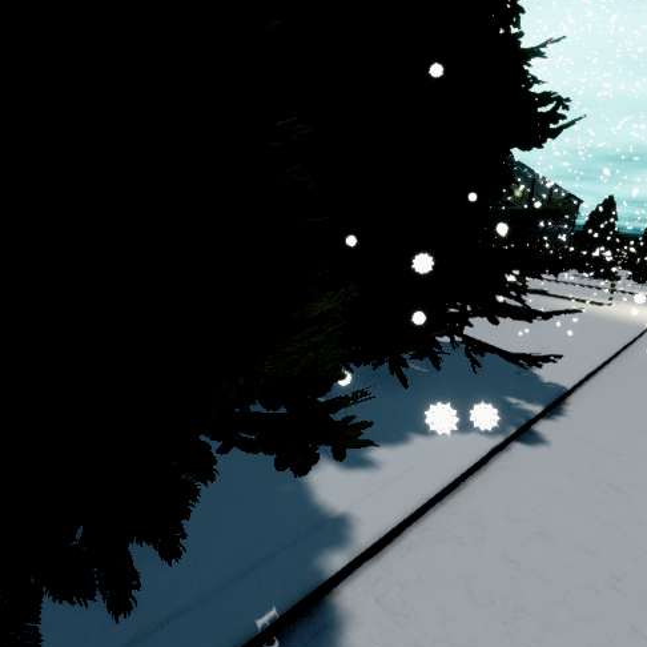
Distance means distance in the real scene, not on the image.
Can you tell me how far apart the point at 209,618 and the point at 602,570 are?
3.00m

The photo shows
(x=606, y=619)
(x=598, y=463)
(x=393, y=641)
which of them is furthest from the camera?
(x=598, y=463)

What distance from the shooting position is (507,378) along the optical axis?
7597 mm

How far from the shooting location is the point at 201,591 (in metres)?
2.77

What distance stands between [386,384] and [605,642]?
4.14 m

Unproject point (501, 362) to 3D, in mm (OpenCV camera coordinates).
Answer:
(3736, 806, 8637)

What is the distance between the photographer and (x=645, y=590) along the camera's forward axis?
3.20 m

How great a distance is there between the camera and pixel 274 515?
3480 mm

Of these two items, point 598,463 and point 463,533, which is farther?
point 598,463

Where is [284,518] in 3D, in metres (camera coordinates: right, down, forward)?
(-0.28, 1.50, 3.47)

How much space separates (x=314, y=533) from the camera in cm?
327

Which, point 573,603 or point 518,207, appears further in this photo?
point 518,207

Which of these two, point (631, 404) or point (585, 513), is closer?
point (585, 513)

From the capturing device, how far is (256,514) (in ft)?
11.4

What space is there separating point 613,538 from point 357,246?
12.9 ft

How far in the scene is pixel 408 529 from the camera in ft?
12.0

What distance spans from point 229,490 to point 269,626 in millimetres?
1280

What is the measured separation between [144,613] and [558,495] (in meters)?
3.83

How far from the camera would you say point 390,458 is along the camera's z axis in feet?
14.7

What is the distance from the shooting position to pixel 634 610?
9.95 feet

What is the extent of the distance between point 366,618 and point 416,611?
34cm

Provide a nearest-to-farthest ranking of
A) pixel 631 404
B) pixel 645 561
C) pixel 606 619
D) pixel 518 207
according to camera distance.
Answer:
pixel 606 619
pixel 645 561
pixel 631 404
pixel 518 207

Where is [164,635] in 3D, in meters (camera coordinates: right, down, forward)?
(-0.81, 1.63, 2.45)
